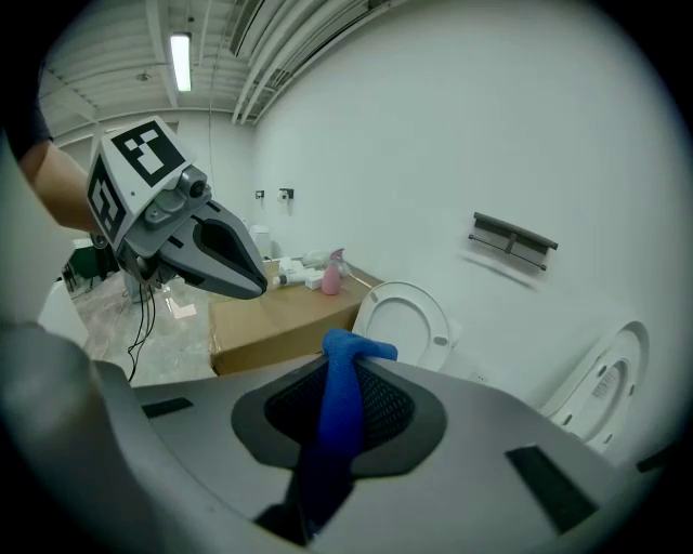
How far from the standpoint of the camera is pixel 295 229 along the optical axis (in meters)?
1.570

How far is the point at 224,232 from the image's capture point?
5.74 inches

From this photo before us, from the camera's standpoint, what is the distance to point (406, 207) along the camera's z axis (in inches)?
28.13

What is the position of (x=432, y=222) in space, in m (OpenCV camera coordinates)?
(0.366, -0.231, 0.641)

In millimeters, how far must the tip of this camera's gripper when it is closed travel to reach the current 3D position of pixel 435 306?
435

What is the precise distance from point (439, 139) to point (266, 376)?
887 mm

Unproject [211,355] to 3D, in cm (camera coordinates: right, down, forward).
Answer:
(-38.1, 22.4, 35.1)

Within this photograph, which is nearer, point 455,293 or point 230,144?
point 455,293

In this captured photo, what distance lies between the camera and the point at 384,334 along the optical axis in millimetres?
597

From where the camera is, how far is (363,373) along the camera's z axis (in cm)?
8.8

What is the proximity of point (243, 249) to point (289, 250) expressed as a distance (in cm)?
170.0

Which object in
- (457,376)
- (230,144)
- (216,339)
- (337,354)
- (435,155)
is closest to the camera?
(337,354)

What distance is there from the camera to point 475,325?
1.864 feet

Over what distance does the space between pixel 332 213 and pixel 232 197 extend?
285.3cm

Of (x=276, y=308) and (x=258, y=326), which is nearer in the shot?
(x=258, y=326)

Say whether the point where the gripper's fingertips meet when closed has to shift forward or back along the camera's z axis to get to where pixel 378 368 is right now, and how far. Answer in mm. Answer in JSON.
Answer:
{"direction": "back", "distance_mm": 21}

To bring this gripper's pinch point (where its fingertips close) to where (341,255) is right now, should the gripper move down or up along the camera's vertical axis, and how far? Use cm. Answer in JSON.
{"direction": "up", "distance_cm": 14.1}

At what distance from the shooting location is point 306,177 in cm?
127.6

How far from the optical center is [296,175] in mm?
1409

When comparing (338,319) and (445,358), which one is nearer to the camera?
(445,358)

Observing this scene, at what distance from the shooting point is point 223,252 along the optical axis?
0.507 feet

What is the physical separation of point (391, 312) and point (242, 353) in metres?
0.507

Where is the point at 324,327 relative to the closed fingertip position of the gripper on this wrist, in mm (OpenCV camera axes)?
(-83, 143, 494)

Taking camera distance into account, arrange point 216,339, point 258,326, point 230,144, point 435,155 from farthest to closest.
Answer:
point 230,144 > point 435,155 > point 258,326 > point 216,339

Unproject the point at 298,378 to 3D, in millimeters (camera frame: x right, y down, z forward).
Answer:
(-24, 51, 71)

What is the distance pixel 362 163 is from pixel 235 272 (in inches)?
38.46

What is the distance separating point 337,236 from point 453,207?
0.747 meters
